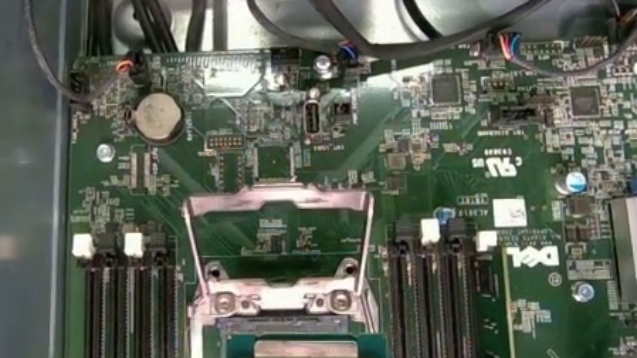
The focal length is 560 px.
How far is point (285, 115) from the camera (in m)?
0.242
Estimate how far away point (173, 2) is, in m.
0.271
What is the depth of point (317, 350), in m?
0.157
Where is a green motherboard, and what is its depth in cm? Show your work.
Location: (443, 189)
Endpoints: (70, 262), (615, 262)
Size in the image = 615 - 70 = 545 px
Actual size ≈ 22.0 cm
Depth = focal length * actual size / size in the image = 560 * 22.0 / 545 = 22.6 cm
